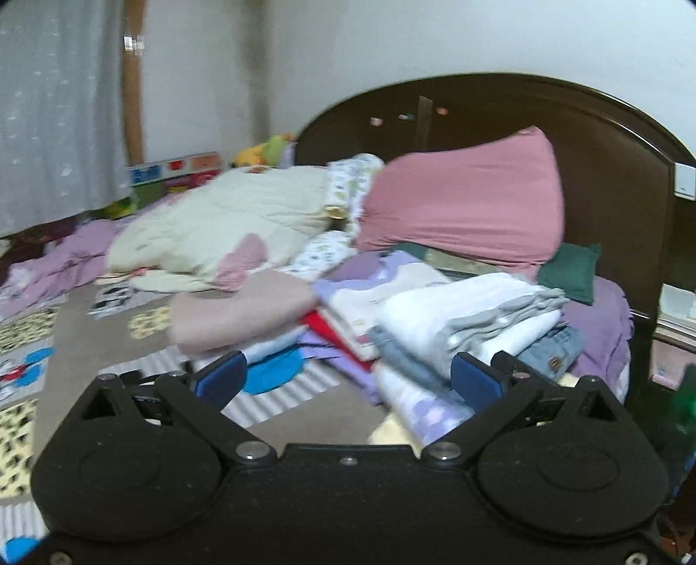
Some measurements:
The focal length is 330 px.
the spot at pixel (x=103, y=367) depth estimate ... 0.489 metres
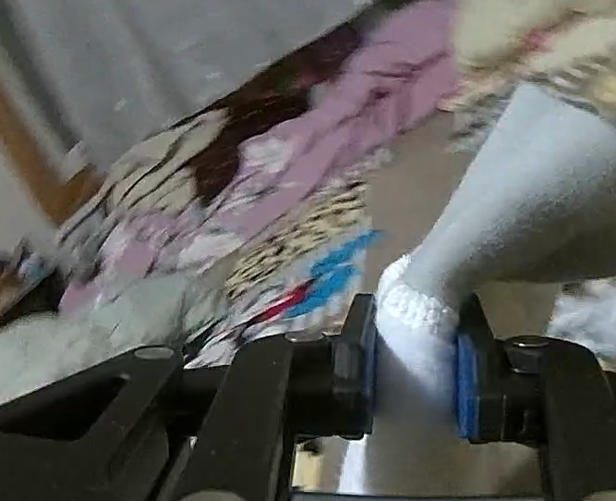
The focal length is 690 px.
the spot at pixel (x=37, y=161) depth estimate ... 1.986 metres
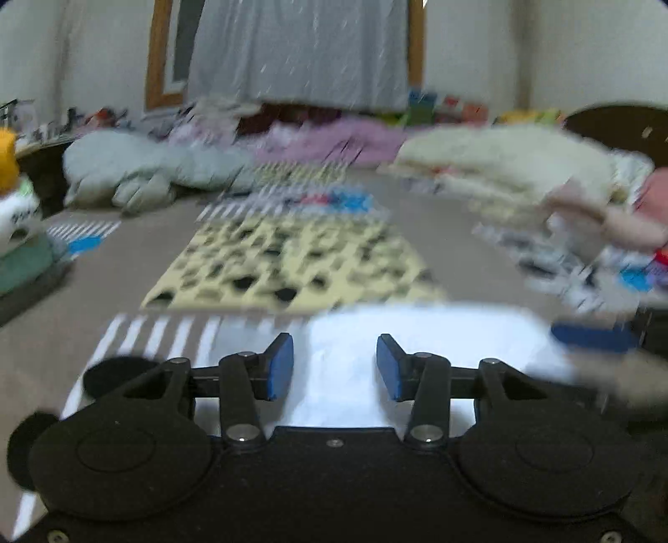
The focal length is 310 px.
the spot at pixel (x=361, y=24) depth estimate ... 1.219 metres
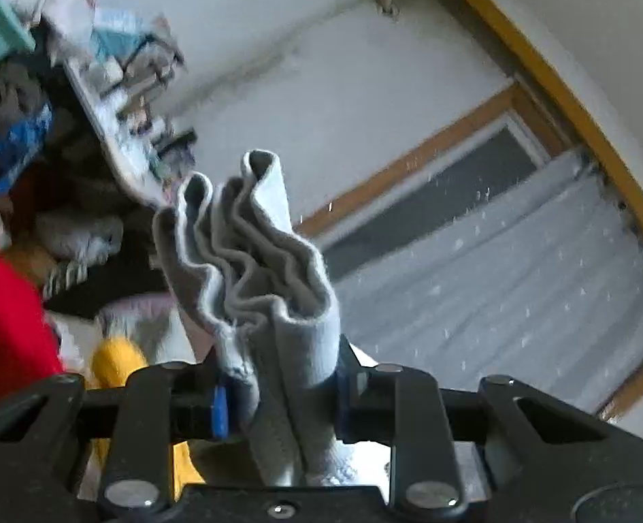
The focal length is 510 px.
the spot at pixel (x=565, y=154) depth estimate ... 2.079 metres
